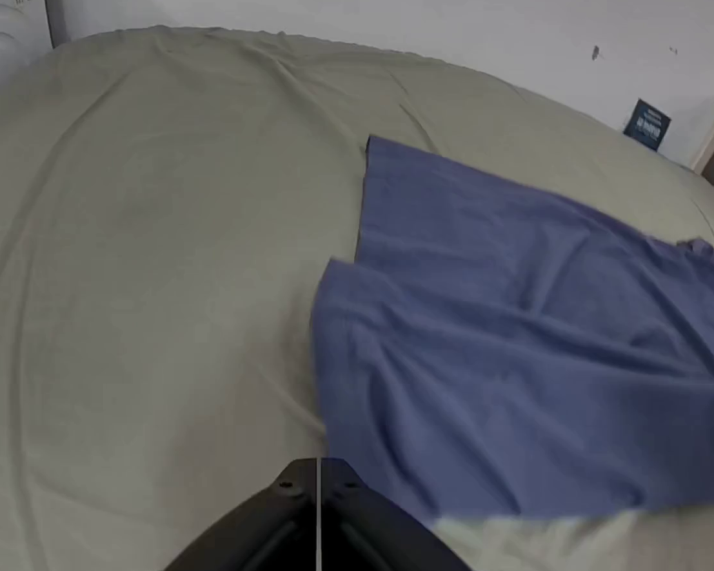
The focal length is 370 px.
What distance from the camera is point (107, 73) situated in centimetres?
45.4

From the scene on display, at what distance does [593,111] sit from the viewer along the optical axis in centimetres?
92.8

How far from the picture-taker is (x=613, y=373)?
0.772 feet

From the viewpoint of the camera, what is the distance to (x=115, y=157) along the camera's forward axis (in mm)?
295

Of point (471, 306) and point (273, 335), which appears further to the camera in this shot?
point (471, 306)

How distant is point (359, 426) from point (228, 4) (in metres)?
1.088

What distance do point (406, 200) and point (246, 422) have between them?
227mm

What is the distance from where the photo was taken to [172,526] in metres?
0.134

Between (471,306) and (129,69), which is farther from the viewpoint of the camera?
(129,69)

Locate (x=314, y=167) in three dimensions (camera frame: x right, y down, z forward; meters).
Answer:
(-0.038, -0.110, 0.328)

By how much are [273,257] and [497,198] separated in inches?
9.51

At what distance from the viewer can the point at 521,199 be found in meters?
0.370

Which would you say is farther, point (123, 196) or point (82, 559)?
point (123, 196)

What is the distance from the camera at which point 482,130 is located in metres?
0.486

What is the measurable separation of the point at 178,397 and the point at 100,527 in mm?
84

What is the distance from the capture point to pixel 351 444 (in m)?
0.170

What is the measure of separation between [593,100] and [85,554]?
4.505ft

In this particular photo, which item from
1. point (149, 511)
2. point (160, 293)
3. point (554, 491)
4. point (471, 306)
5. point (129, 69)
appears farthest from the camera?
point (129, 69)

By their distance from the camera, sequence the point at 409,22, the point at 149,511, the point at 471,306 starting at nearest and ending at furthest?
1. the point at 149,511
2. the point at 471,306
3. the point at 409,22

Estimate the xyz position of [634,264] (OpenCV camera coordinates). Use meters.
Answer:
(0.307, -0.026, 0.332)

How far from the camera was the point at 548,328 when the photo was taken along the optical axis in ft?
0.805

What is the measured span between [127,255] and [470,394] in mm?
247

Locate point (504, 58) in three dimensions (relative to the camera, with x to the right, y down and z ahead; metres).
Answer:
(0.426, -0.633, 0.856)
